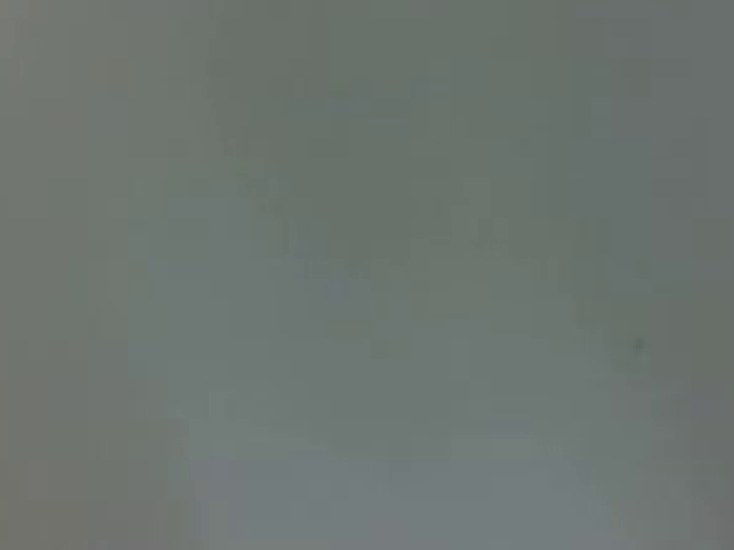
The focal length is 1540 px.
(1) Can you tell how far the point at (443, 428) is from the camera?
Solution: 32.1 centimetres
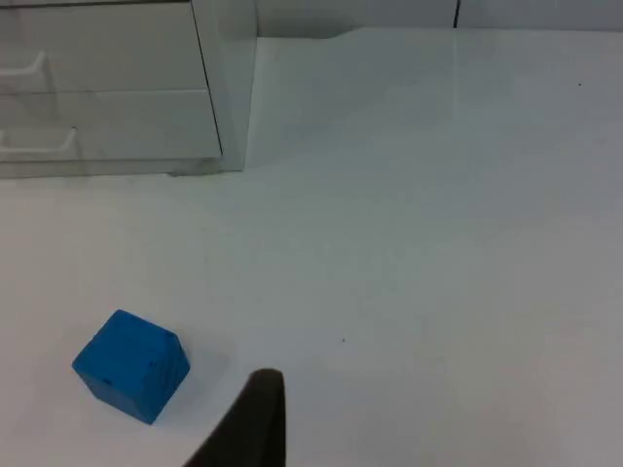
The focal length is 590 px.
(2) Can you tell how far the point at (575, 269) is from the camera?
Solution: 47.7 centimetres
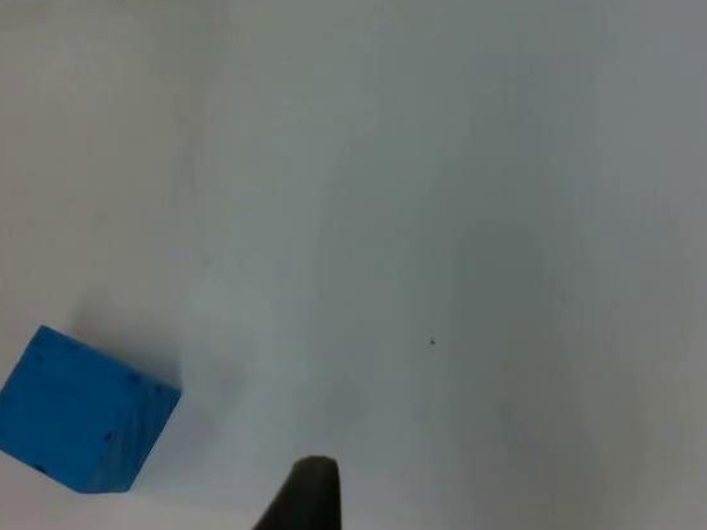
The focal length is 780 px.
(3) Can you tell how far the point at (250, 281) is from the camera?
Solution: 36.7 centimetres
